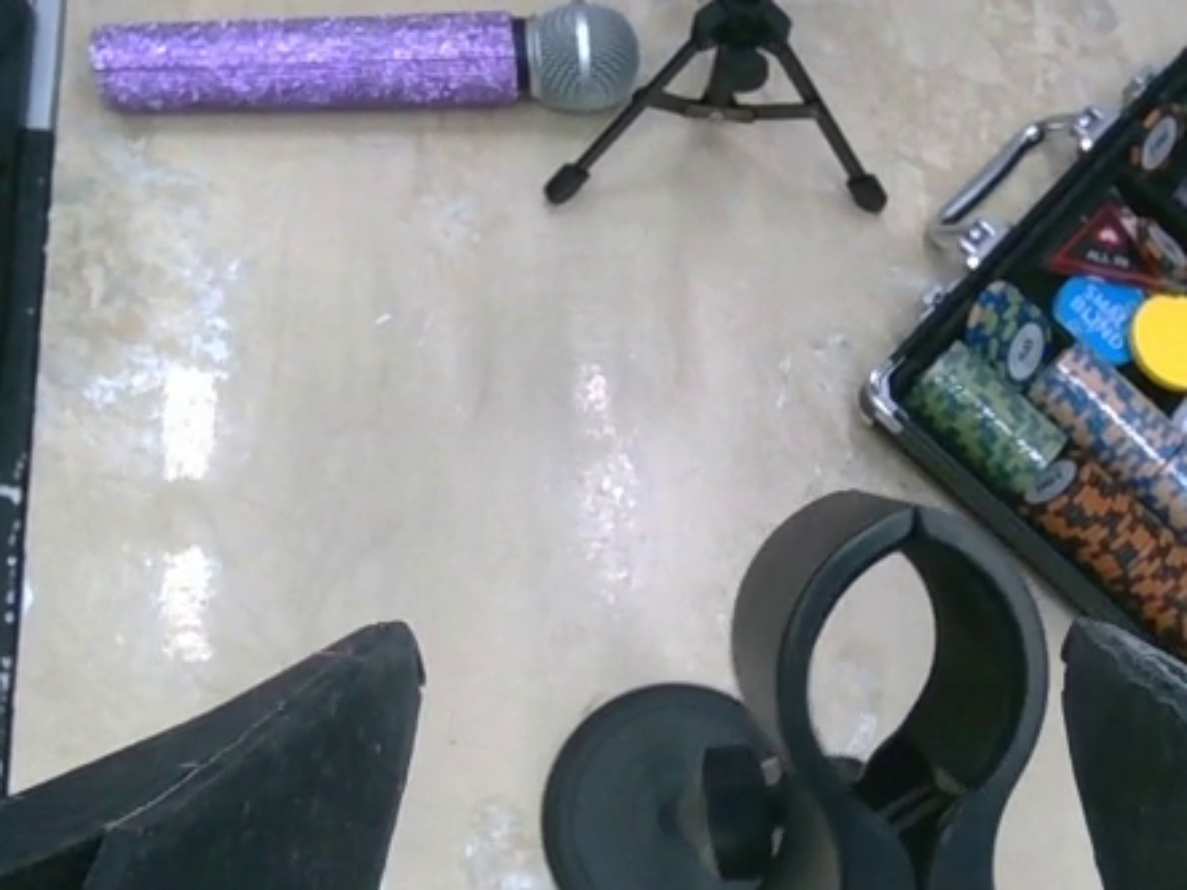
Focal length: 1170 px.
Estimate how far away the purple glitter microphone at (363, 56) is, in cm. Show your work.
Actual size ≈ 23.7 cm
Endpoints: (92, 56), (636, 56)
Size in pixels = 636 − 92 = 544 px
Distance = focal length × actual size ÷ size in pixels = 1170 × 23.7 ÷ 544 = 51.0 cm
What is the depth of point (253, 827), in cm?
10.5
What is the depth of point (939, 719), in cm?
19.4
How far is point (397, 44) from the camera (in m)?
0.522
